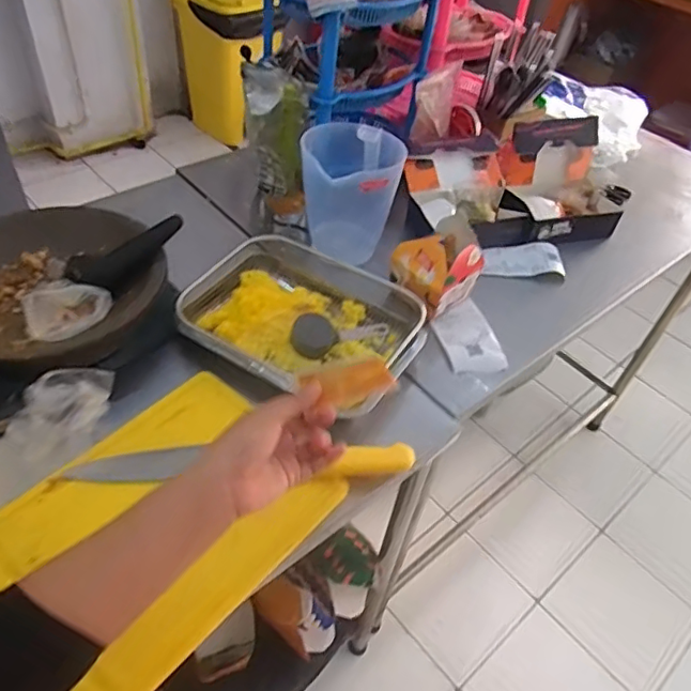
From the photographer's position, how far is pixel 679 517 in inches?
70.53

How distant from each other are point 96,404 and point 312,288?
0.355 meters

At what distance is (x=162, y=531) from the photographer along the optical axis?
422 millimetres

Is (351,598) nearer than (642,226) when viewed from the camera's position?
Yes

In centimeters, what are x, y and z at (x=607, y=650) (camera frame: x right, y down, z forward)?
(64.2, 75.0, 147.1)

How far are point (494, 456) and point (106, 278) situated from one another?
136.1 centimetres

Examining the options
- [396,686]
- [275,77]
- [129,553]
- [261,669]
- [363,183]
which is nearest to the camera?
[129,553]

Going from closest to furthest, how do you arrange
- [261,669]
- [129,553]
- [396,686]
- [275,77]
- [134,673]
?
[129,553]
[134,673]
[275,77]
[261,669]
[396,686]

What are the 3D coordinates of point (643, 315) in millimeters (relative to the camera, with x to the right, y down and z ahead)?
(801, -82, 1611)

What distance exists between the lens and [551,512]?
170.8cm

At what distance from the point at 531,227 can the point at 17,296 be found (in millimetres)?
800

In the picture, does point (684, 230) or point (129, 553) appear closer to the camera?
point (129, 553)

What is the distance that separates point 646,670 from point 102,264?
1.519m

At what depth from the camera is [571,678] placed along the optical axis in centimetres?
141.1

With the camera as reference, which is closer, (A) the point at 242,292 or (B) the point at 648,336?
(A) the point at 242,292

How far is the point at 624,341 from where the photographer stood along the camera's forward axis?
1.673m

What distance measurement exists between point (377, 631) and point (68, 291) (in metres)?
1.103

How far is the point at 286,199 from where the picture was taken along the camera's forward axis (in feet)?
3.288

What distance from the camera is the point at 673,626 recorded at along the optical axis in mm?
1527

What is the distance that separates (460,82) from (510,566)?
1247mm

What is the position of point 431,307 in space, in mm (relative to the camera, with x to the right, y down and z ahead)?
(123, -54, 855)

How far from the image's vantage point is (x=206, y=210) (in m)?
1.163

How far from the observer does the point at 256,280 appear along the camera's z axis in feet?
2.811
